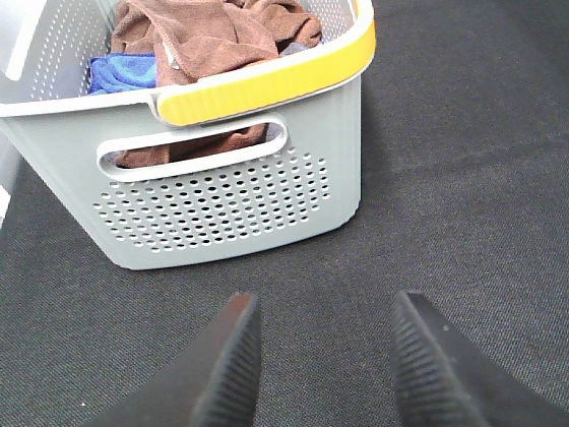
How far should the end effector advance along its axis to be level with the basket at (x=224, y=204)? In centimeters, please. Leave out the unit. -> 24.5
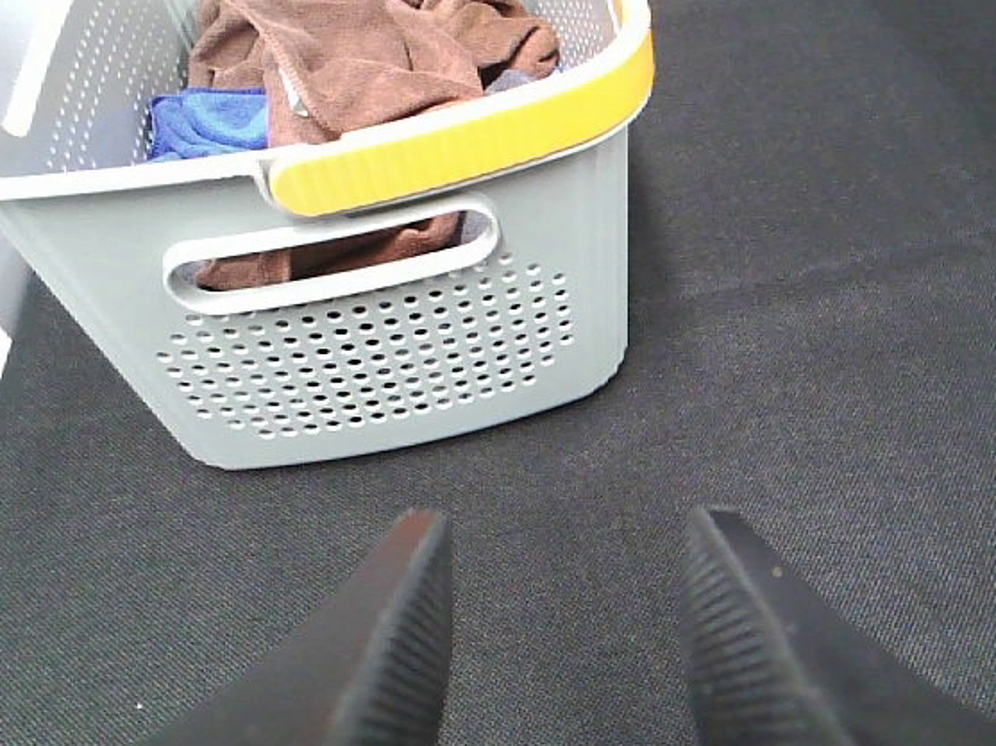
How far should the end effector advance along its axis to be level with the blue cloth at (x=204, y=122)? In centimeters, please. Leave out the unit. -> 40.3
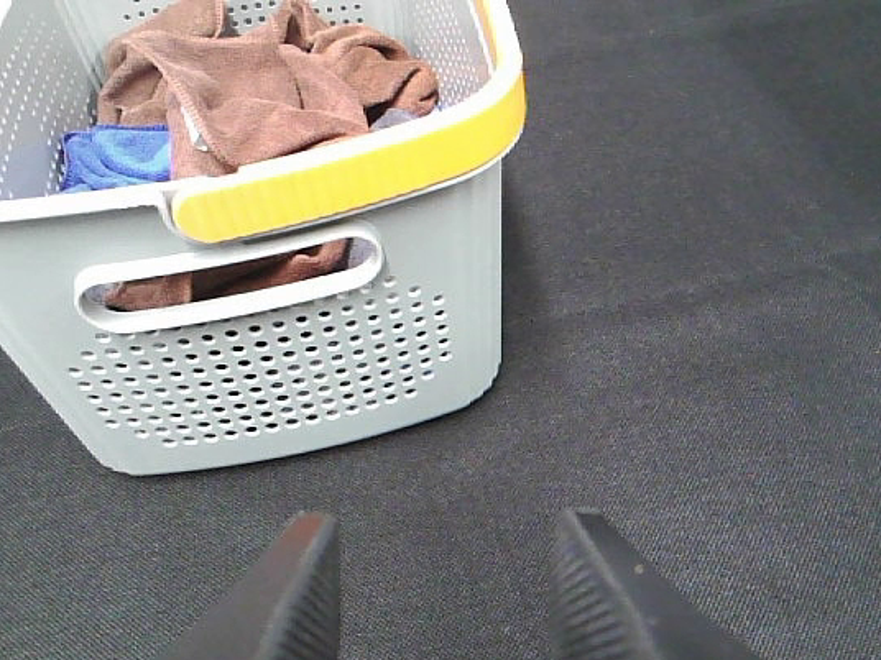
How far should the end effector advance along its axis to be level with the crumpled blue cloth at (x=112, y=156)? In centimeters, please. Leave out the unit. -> 40.3
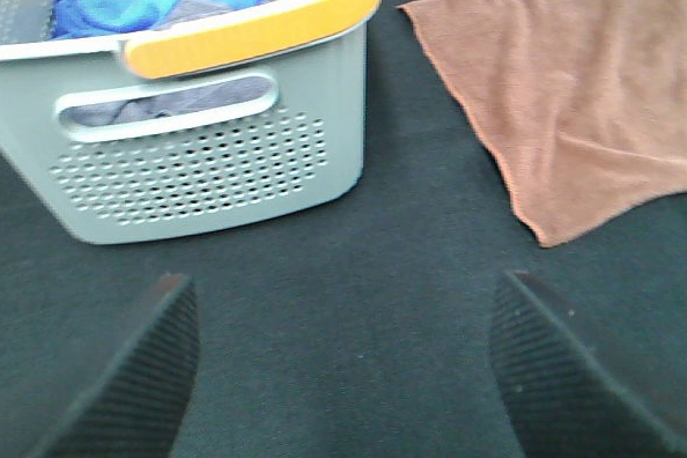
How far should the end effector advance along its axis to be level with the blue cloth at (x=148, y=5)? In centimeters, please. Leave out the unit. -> 41.7
